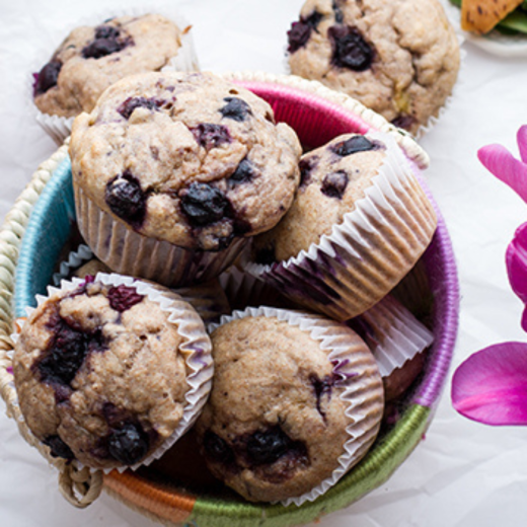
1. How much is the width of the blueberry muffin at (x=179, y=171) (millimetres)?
About 75 millimetres.
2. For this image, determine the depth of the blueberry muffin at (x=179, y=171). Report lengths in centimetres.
I'd say 35.6 centimetres.
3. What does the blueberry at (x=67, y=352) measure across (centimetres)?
Close to 1.6 centimetres.
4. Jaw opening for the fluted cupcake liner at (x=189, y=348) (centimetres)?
Maybe 6.2 centimetres.
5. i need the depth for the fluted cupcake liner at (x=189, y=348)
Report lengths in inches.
Looks like 14.0 inches.
